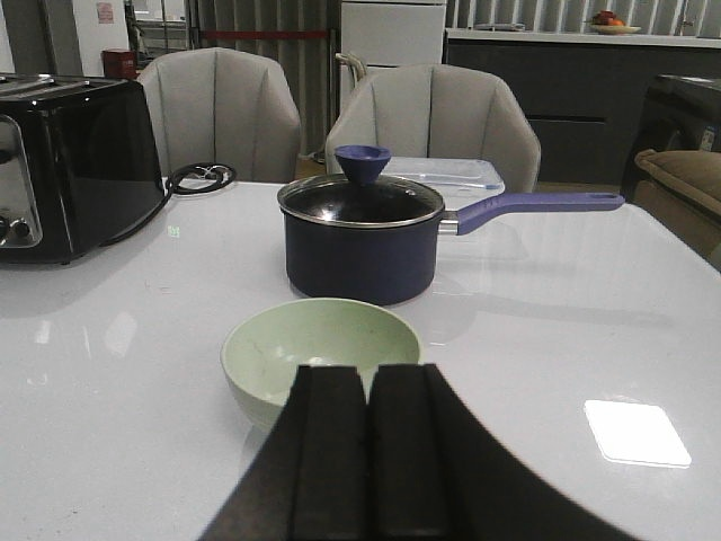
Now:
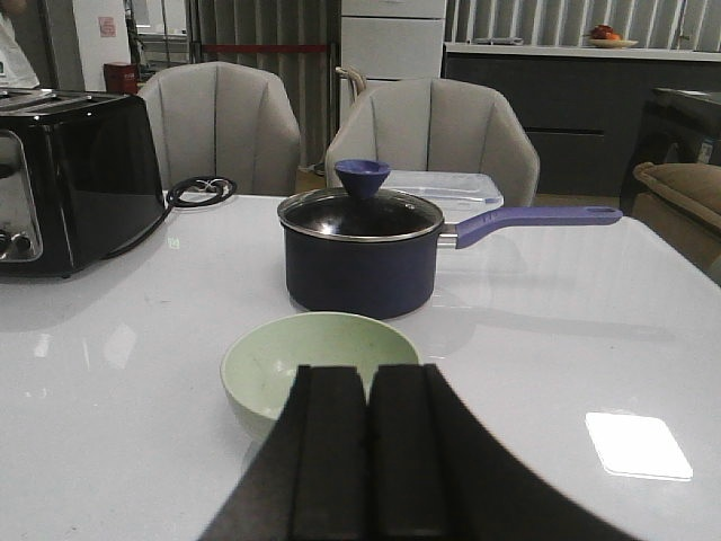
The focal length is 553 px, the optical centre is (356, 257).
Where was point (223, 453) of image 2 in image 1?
[224, 438]
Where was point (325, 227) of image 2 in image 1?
[325, 213]
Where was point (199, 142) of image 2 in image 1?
[199, 129]
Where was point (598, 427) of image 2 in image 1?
[598, 415]
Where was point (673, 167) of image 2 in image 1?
[674, 154]
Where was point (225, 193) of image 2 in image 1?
[225, 180]
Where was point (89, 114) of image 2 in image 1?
[87, 99]
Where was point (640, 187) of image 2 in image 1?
[642, 175]
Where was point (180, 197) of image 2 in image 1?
[180, 184]
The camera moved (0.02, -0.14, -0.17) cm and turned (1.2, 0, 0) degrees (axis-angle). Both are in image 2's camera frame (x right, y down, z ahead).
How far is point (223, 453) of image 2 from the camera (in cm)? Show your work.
Same point in image 1: (224, 438)
Lens distortion: small
With the camera's turn undone = (224, 438) rotated by (-1.2, 0, 0) degrees = (223, 451)
Disparity in y = 451 - 453 = -2 px, too small to triangulate
Depth ≈ 37.7 cm
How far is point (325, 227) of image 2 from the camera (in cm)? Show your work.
Same point in image 1: (325, 213)
Lens distortion: small
With the camera's turn undone = (325, 213) rotated by (-1.2, 0, 0) degrees = (325, 225)
Disparity in y = 225 - 227 = -2 px, too small to triangulate
Depth ≈ 56.6 cm
